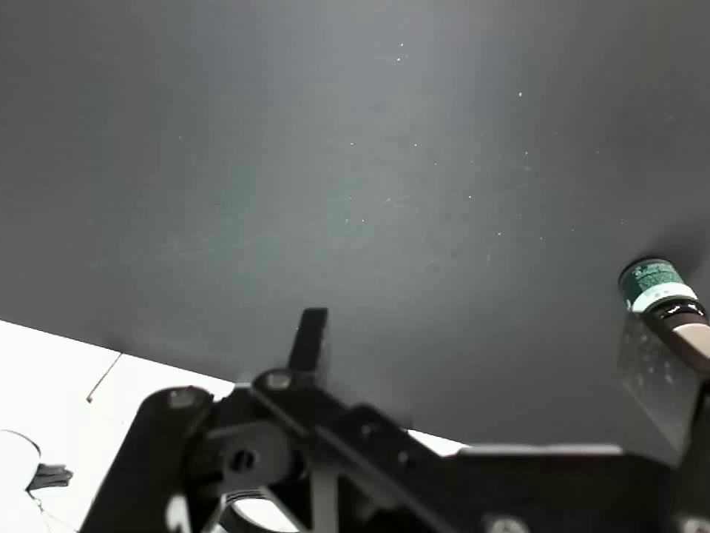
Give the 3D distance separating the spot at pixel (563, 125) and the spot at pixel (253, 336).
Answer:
45.6 cm
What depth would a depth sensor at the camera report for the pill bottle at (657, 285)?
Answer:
54.5 cm
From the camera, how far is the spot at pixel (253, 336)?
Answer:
72.4 cm
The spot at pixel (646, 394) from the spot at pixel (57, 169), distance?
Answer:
64.4 cm
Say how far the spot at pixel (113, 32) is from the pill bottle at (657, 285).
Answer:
59.2 cm
